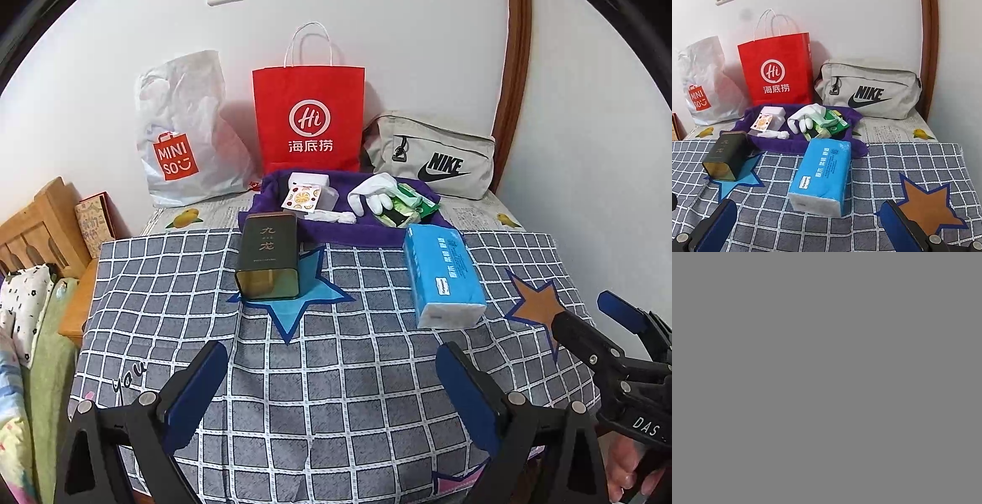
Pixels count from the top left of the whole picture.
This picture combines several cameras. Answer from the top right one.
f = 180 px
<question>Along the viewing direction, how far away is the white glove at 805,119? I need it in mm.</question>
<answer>around 466 mm</answer>
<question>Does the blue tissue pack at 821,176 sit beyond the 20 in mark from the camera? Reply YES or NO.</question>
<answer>NO</answer>
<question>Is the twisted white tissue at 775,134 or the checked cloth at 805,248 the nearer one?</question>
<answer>the checked cloth</answer>
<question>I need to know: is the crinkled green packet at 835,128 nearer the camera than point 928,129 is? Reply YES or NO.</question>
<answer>YES</answer>
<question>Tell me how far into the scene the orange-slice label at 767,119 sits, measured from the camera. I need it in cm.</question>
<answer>around 50.6 cm</answer>
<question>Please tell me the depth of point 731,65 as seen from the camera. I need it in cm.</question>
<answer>around 64.1 cm</answer>
